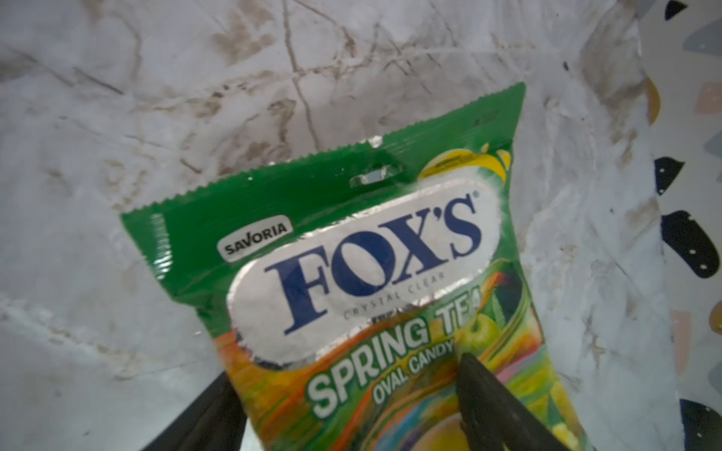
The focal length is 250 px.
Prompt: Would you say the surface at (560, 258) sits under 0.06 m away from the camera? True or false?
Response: false

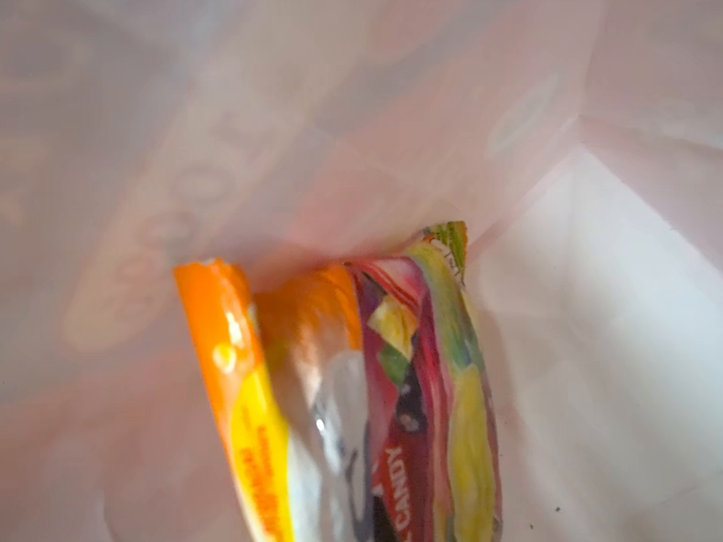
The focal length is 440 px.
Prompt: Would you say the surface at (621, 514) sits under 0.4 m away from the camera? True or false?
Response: true

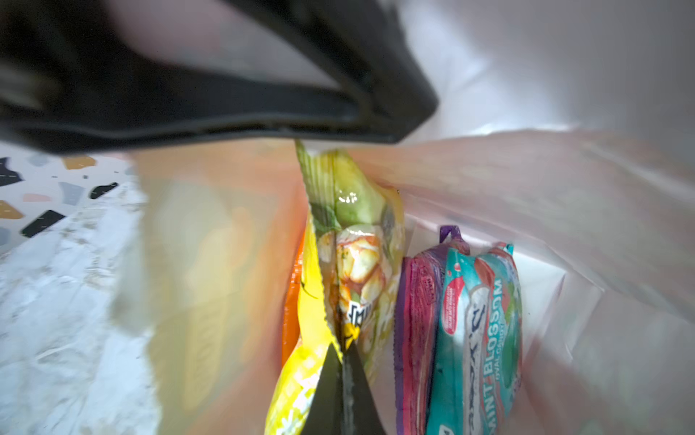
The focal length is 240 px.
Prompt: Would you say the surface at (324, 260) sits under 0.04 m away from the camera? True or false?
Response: false

